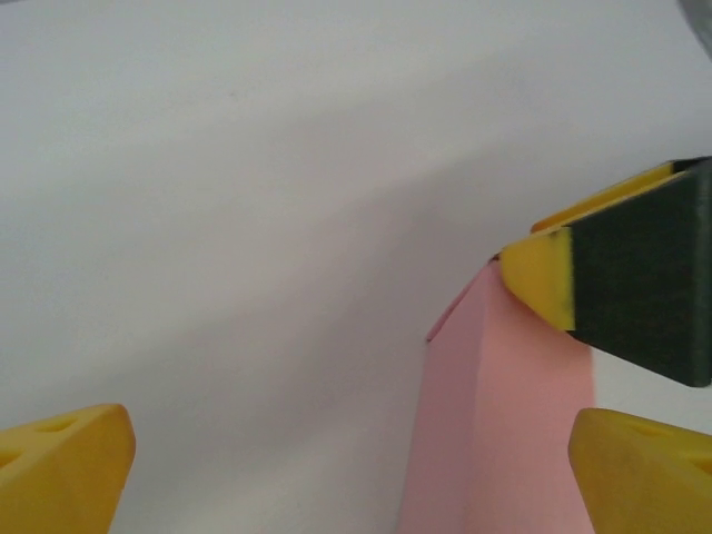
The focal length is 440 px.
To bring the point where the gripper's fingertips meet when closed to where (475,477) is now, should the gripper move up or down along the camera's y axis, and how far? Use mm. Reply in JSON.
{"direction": "down", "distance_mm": 32}

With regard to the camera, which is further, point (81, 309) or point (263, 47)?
point (263, 47)

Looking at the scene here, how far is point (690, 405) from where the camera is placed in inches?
9.82

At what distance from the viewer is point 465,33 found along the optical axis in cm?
40.0

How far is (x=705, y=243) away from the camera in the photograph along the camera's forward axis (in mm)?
113

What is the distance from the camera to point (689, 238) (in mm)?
114

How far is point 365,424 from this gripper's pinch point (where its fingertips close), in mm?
149

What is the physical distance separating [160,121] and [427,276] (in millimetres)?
215

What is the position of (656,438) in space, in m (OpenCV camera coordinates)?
(0.054, 0.030, 0.076)

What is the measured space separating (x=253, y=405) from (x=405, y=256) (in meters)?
0.130

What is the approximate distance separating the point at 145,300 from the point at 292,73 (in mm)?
211

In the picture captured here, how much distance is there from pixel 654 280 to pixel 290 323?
181 millimetres

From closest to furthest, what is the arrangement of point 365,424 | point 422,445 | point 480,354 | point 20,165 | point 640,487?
point 640,487, point 480,354, point 422,445, point 365,424, point 20,165

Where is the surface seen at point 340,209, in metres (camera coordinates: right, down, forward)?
(-0.008, -0.039, 0.294)

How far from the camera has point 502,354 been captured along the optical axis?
6.15 inches

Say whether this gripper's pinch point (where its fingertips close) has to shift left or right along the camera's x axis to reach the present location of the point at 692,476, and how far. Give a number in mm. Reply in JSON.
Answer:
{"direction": "right", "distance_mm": 49}

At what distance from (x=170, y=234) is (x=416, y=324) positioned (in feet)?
0.527

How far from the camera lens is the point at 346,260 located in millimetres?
277

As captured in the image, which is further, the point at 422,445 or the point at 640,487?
the point at 422,445

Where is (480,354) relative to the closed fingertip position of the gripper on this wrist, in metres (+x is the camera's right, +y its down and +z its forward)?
(0.044, -0.003, 0.064)

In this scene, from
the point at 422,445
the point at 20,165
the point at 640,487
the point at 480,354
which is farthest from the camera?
the point at 20,165

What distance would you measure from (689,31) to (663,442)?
0.549m

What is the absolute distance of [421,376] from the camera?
0.249 meters

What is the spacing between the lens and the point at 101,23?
1.119 ft

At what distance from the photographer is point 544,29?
1.373 ft

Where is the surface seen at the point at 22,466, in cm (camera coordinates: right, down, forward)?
(-5.0, 3.0, 6.6)

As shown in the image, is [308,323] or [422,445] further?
[308,323]
